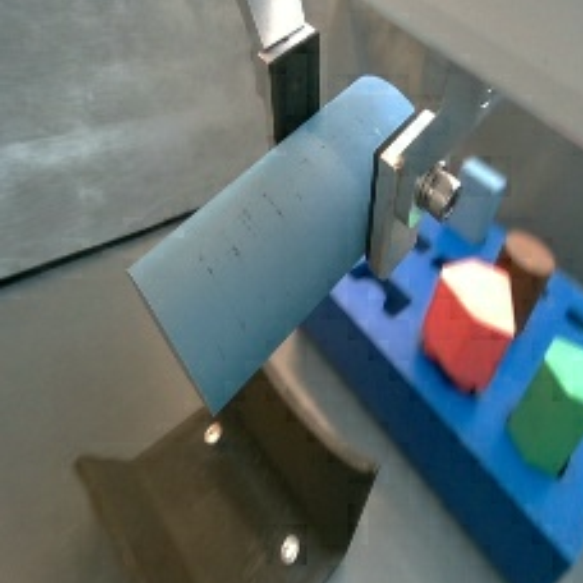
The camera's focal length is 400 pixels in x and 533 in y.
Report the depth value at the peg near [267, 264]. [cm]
11.7 centimeters.
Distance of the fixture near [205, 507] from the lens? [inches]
9.5 inches.
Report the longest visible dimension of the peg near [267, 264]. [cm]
10.3 centimeters.
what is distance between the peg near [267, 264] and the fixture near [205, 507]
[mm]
172 millimeters.
